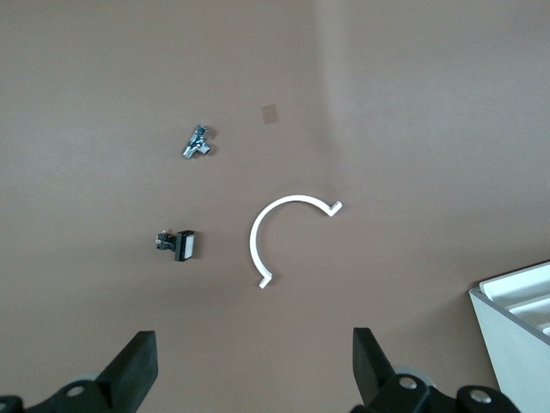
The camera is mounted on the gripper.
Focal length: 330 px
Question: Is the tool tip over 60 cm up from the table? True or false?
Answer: False.

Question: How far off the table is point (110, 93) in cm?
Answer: Its height is 0.0 cm.

